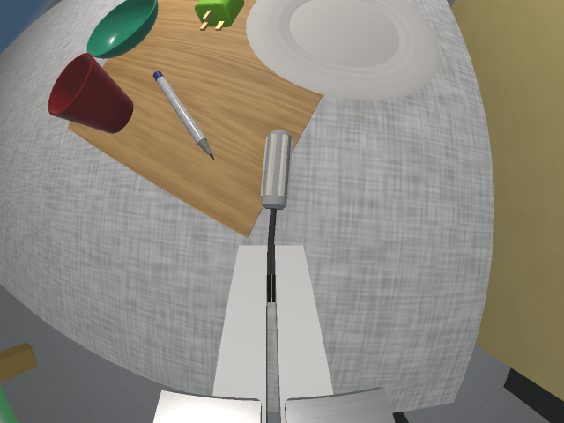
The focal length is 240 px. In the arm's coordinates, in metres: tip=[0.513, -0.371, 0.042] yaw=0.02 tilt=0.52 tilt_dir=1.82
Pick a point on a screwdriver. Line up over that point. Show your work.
Screwdriver: pixel (276, 176)
Where the gripper would land: (284, 245)
Offset right in the image ~ -0.005 m
Offset up in the image ~ 0.056 m
Image right, in the arm's axes = (cos(yaw), sin(yaw)) = (cos(0.02), sin(0.02)) = (1.000, 0.020)
Image up, in the arm's axes = (-sin(yaw), cos(yaw)) = (-0.020, 1.000)
Move = offset right * image right + offset up * image up = -0.005 * (1.000, 0.020) + 0.056 * (-0.020, 1.000) = (-0.006, 0.056) m
Target = tip + move = (0.513, -0.371) + (-0.006, 0.056) = (0.507, -0.315) m
Distance to move = sqrt((-0.006)**2 + 0.056**2) = 0.056 m
Lined up before the move (within 0.02 m)? 0.056 >= 0.02, so no
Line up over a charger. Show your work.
Charger: pixel (218, 12)
Where the gripper would land: (284, 245)
Offset right in the image ~ -0.073 m
Offset up in the image ~ 0.259 m
Image right, in the arm's axes = (cos(yaw), sin(yaw)) = (cos(0.02), sin(0.02)) = (1.000, 0.020)
Image up, in the arm's axes = (-sin(yaw), cos(yaw)) = (-0.020, 1.000)
Move = offset right * image right + offset up * image up = -0.073 * (1.000, 0.020) + 0.259 * (-0.020, 1.000) = (-0.078, 0.258) m
Target = tip + move = (0.513, -0.371) + (-0.078, 0.258) = (0.435, -0.113) m
Distance to move = sqrt((-0.078)**2 + 0.258**2) = 0.270 m
Lined up before the move (within 0.02 m)? 0.270 >= 0.02, so no
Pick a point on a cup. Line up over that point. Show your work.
Cup: pixel (92, 97)
Where the gripper would land: (284, 245)
Offset right in the image ~ -0.176 m
Offset up in the image ~ 0.135 m
Image right, in the arm's axes = (cos(yaw), sin(yaw)) = (cos(0.02), sin(0.02)) = (1.000, 0.020)
Image up, in the arm's axes = (-sin(yaw), cos(yaw)) = (-0.020, 1.000)
Move = offset right * image right + offset up * image up = -0.176 * (1.000, 0.020) + 0.135 * (-0.020, 1.000) = (-0.179, 0.131) m
Target = tip + move = (0.513, -0.371) + (-0.179, 0.131) = (0.334, -0.240) m
Distance to move = sqrt((-0.179)**2 + 0.131**2) = 0.222 m
Lined up before the move (within 0.02 m)? 0.222 >= 0.02, so no
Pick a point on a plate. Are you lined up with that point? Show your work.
Plate: pixel (345, 46)
Where the gripper would land: (284, 245)
Offset right in the image ~ 0.069 m
Offset up in the image ~ 0.210 m
Image right, in the arm's axes = (cos(yaw), sin(yaw)) = (cos(0.02), sin(0.02)) = (1.000, 0.020)
Image up, in the arm's axes = (-sin(yaw), cos(yaw)) = (-0.020, 1.000)
Move = offset right * image right + offset up * image up = 0.069 * (1.000, 0.020) + 0.210 * (-0.020, 1.000) = (0.065, 0.211) m
Target = tip + move = (0.513, -0.371) + (0.065, 0.211) = (0.578, -0.160) m
Distance to move = sqrt(0.065**2 + 0.211**2) = 0.221 m
Lined up (within 0.02 m)? 0.221 >= 0.02, so no
